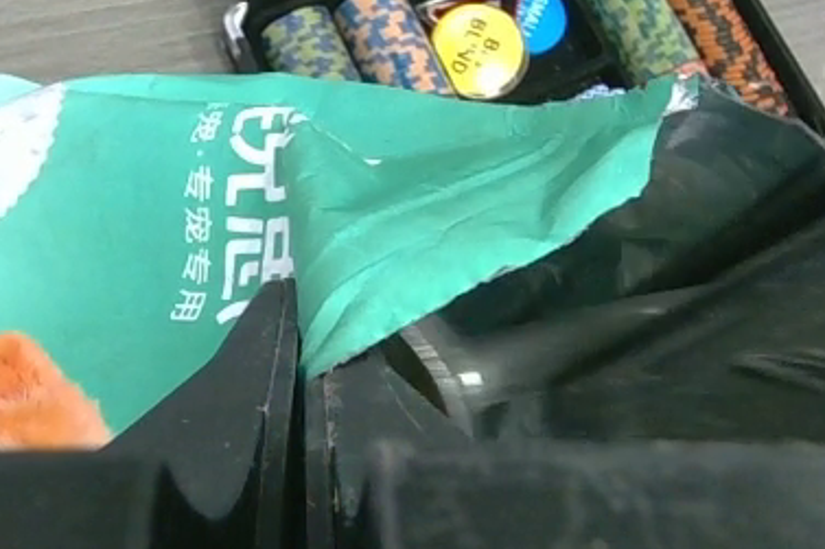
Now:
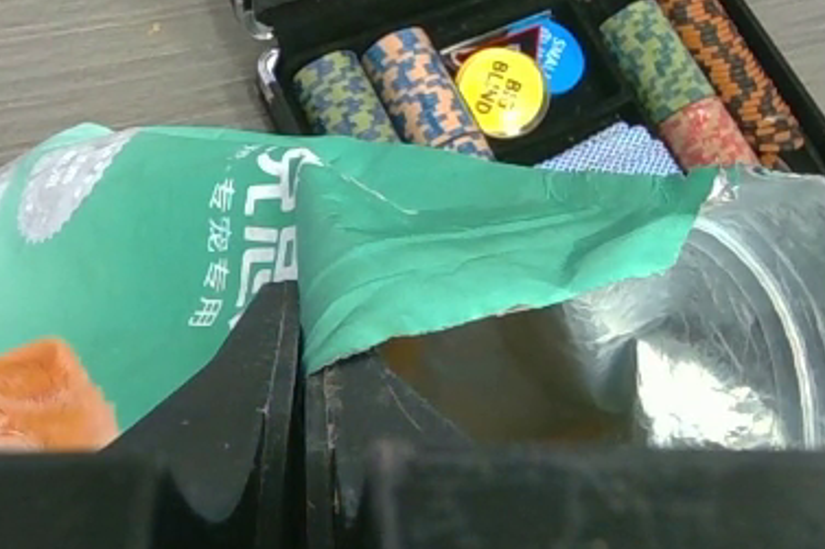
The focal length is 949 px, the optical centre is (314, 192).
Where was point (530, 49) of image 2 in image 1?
[510, 6]
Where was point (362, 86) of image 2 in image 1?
[333, 44]
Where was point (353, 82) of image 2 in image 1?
[324, 39]
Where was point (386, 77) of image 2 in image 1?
[358, 35]
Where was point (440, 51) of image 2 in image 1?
[416, 7]
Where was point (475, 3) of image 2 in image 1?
out of view
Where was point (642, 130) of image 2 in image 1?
[622, 93]
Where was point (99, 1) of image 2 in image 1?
out of view
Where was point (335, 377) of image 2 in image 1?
on the gripper
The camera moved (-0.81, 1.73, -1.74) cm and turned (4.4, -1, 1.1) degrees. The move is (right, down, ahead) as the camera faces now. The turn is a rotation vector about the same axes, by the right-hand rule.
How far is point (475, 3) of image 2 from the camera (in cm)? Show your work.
Match in image 1: out of view, so can't triangulate
Depth ≈ 54.4 cm
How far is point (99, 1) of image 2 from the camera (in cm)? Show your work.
Match in image 1: out of view, so can't triangulate
Depth ≈ 54.0 cm
